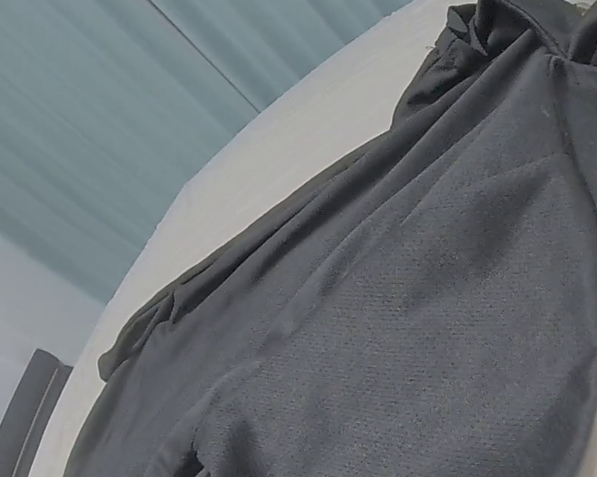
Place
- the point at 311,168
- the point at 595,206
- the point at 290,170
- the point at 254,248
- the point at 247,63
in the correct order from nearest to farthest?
the point at 595,206
the point at 254,248
the point at 311,168
the point at 290,170
the point at 247,63

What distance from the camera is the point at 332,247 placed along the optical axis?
0.720 feet

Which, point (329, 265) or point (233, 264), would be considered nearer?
point (329, 265)

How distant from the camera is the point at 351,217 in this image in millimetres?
227

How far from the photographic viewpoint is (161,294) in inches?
15.83

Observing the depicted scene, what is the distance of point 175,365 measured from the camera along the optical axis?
0.947ft

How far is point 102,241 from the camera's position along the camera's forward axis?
7.161ft

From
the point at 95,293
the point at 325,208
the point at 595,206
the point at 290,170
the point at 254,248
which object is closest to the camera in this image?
the point at 595,206

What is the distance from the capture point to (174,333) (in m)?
0.330

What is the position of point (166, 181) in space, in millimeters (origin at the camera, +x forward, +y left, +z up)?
(1903, 619, 277)

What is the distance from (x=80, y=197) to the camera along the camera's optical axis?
2.023 m

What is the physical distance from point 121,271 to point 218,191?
5.973ft

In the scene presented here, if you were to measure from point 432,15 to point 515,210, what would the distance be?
0.591 metres

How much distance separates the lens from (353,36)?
4.632 ft

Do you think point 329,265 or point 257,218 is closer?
point 329,265

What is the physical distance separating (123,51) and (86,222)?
92.9cm

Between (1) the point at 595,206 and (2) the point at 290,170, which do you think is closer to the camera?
(1) the point at 595,206

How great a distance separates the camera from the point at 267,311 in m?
0.228

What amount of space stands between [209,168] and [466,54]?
1.038 metres

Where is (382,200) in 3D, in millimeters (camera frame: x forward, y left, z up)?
(212, -45, 22)

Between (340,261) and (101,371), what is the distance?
36.0cm

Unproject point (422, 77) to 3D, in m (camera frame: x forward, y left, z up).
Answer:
(0.244, -0.073, 0.107)

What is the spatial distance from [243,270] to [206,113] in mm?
1532
